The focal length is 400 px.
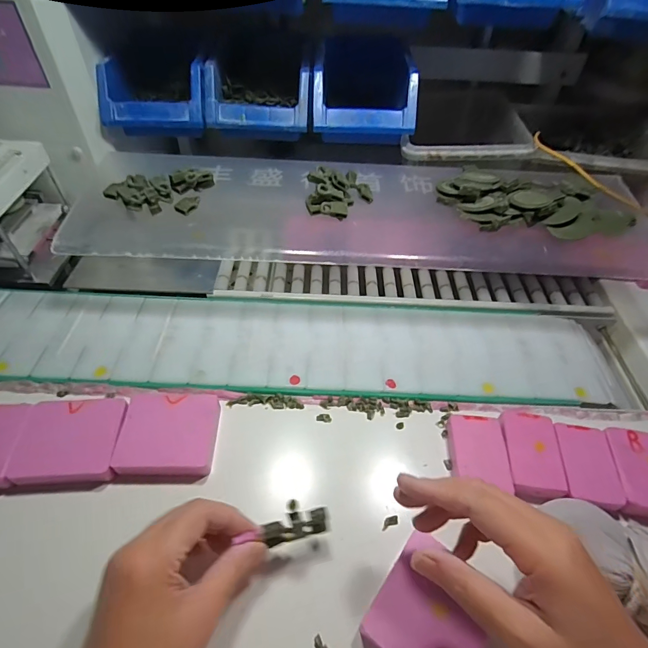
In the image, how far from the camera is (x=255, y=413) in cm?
38.0

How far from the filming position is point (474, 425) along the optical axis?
1.177ft

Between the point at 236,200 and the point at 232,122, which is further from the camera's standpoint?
the point at 236,200

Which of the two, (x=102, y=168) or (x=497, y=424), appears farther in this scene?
(x=102, y=168)

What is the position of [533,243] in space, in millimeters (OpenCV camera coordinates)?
(214, -82, 408)

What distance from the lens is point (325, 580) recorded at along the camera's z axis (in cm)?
29.0

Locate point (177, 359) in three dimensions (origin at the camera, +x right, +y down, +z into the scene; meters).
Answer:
(-0.149, 0.036, 0.407)

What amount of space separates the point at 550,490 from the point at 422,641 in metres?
0.158

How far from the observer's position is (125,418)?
34.9 centimetres

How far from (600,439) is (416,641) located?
23.6 centimetres

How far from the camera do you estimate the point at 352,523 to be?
32.2 centimetres

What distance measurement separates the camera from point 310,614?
27.7cm

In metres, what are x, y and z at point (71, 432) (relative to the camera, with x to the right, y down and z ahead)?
(-0.215, 0.092, 0.340)

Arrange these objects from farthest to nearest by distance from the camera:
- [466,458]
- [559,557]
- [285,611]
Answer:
[466,458] > [285,611] > [559,557]

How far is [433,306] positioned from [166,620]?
38.4cm

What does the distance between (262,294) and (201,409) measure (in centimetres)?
17.3

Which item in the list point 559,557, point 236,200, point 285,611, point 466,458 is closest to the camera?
point 559,557

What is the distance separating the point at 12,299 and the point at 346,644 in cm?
47.8

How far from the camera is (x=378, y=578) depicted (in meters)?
0.292

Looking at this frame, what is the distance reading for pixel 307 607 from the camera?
280 mm

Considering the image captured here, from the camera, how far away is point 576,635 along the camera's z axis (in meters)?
0.180

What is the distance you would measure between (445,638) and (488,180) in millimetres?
417

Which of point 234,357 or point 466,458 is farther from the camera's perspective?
point 234,357
